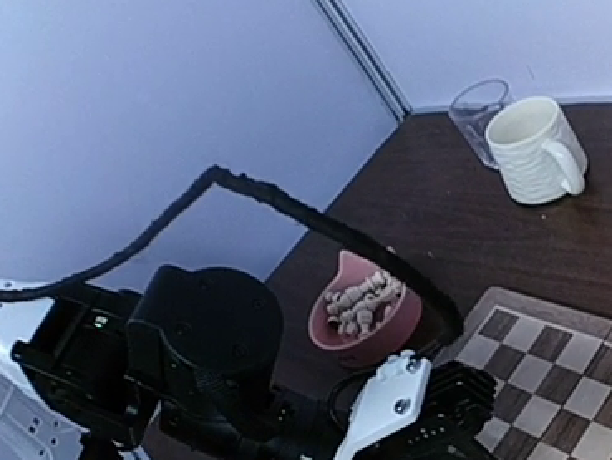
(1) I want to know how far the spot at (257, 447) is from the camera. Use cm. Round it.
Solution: about 29 centimeters
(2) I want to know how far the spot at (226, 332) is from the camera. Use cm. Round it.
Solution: about 25 centimeters
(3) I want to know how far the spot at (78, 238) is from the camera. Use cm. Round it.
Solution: about 76 centimeters
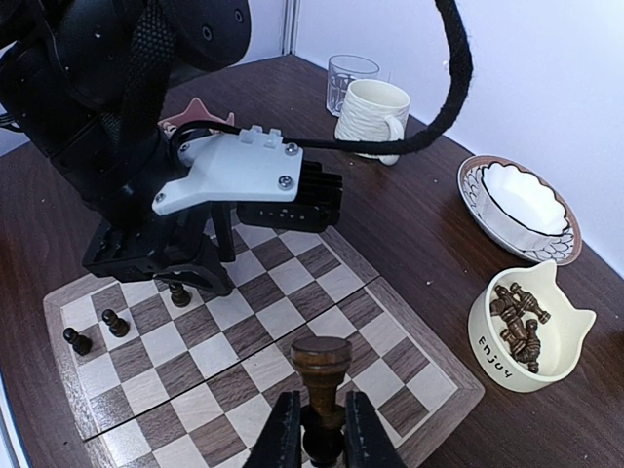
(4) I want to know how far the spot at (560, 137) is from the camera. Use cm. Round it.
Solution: about 41 centimeters
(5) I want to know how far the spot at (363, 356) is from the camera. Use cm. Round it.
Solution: about 24 centimeters
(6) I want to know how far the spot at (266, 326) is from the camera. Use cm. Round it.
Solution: about 25 centimeters
